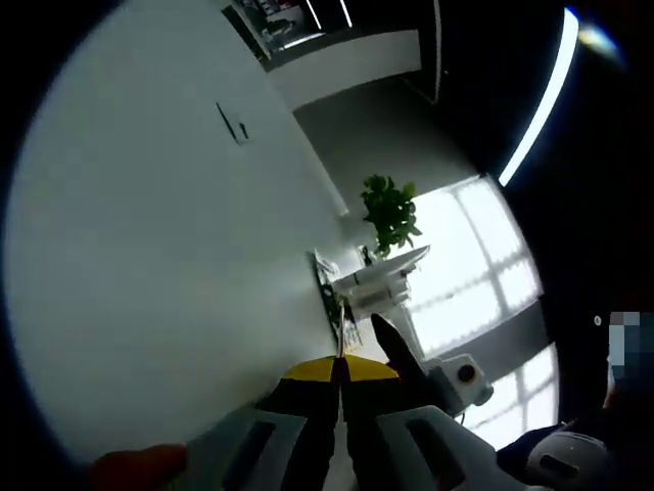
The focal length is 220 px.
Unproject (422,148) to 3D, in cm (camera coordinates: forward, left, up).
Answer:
(240.8, -110.9, 141.5)

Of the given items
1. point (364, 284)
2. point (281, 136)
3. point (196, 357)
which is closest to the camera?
point (196, 357)

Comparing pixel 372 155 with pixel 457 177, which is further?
pixel 372 155

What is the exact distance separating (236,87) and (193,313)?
377 millimetres

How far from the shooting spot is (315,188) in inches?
24.41

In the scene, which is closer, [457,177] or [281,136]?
[281,136]

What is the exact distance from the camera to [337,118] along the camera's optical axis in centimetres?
281.6

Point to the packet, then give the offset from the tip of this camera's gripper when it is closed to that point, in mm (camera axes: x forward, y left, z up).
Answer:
(329, 302), offset (172, 8, -11)

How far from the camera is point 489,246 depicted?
2070 mm

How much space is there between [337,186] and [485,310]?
2287 millimetres

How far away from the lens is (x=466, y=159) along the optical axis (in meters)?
2.241

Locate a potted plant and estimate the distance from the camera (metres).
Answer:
(389, 212), 0.893 metres

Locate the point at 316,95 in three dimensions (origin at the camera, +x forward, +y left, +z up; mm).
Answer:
(2169, 264, 2045)

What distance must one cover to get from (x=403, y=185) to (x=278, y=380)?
2.574 m

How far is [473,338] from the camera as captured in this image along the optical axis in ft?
6.333

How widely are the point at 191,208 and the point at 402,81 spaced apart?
421.4 cm

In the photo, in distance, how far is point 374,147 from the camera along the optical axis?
256.5 centimetres

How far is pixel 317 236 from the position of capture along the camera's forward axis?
406 millimetres

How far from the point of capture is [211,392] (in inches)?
2.98
